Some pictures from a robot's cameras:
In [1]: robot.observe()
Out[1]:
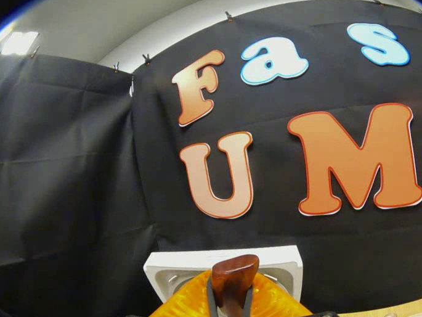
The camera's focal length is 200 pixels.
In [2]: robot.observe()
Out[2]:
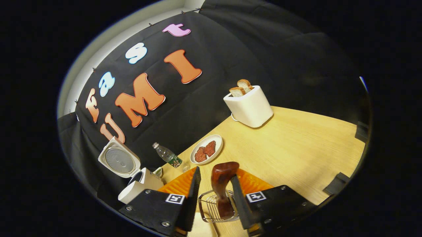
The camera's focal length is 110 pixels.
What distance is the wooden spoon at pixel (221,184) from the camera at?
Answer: Its depth is about 10 cm.
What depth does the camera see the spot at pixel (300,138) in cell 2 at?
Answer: That's 23 cm.
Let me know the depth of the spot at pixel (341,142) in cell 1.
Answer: Close to 44 cm.
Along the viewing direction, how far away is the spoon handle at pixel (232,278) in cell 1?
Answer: It's about 8 cm away.
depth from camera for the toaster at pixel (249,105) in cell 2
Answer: Somewhere near 36 cm.
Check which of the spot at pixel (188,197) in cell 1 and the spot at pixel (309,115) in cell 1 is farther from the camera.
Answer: That's the spot at pixel (188,197) in cell 1.
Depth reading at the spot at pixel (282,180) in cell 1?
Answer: Approximately 53 cm.
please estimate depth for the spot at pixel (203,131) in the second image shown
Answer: I'd estimate 78 cm.
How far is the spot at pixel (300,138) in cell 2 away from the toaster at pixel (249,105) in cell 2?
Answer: roughly 22 cm
